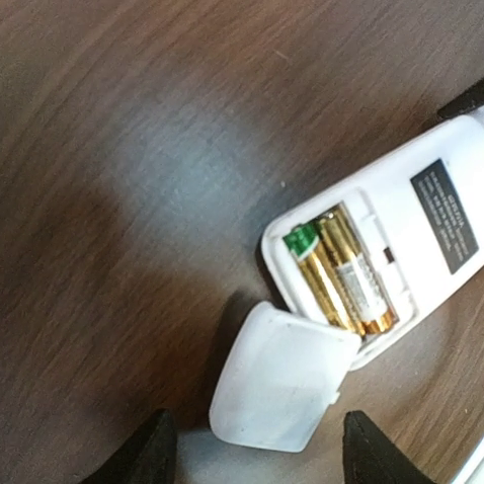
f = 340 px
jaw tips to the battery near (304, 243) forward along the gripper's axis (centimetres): 3
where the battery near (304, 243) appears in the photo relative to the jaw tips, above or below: above
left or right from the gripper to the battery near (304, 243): right
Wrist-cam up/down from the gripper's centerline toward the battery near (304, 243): up
